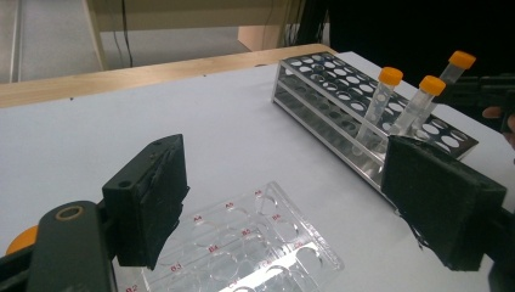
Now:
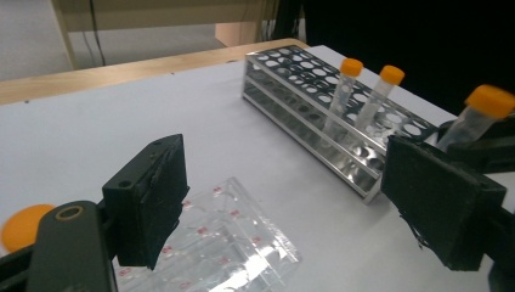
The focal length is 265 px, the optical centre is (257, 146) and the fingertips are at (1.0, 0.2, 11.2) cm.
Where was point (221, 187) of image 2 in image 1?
[262, 191]
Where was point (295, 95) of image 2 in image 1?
[328, 101]
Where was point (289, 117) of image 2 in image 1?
[319, 122]
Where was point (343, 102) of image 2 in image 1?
[378, 111]
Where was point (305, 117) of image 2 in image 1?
[337, 123]
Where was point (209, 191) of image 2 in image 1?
[251, 194]
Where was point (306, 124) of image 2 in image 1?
[338, 130]
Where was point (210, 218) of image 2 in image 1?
[252, 220]
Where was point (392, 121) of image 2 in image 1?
[429, 132]
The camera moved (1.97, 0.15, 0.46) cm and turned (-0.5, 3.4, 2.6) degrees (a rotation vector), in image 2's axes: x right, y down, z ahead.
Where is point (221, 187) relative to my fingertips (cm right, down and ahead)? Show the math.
In image 1: (262, 191)
Lens distortion: small
Without the rotation = (262, 191) rotated by (0.5, -3.4, -2.6) degrees = (248, 189)
Shift in x = 248 − 221 = 27 px
Pixels from centre = 248 − 257 = -9 px
Depth = (focal length × move right − pixels from centre × move ahead) / shift = (265 × 1.97 − (-9) × 0.46) / 27 = (522.05 − (-4.14)) / 27 = 526.19 / 27 = 19.5 cm
Right of the camera = (x − centre x) × depth / focal length = (221 − 257) × 19.5 / 265 = -2.6 cm
Down from the camera = (y − centre y) × depth / focal length = (187 − 146) × 19.5 / 265 = 3.0 cm
Offset = (right, down, depth) − fingertips = (-2.6, 3.0, 19.5) − (1.0, 0.2, 11.2) = (-3.6, 2.8, 8.3) cm
Would the fingertips close on that exact spot? no
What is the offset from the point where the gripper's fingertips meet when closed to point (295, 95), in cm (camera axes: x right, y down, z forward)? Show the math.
In image 1: (328, 101)
Lens distortion: small
Without the rotation = (328, 101) rotated by (0.5, -3.4, -2.6) degrees = (309, 96)
Shift in x = 309 − 295 = 14 px
Pixels from centre = 309 − 257 = 52 px
Depth = (focal length × move right − pixels from centre × move ahead) / shift = (265 × 1.97 − 52 × 0.46) / 14 = (522.05 − 23.92) / 14 = 498.13 / 14 = 35.6 cm
Right of the camera = (x − centre x) × depth / focal length = (295 − 257) × 35.6 / 265 = 5.1 cm
Down from the camera = (y − centre y) × depth / focal length = (95 − 146) × 35.6 / 265 = -6.9 cm
Offset = (right, down, depth) − fingertips = (5.1, -6.9, 35.6) − (1.0, 0.2, 11.2) = (4.1, -7.1, 24.4) cm
Would the fingertips close on that exact spot? no
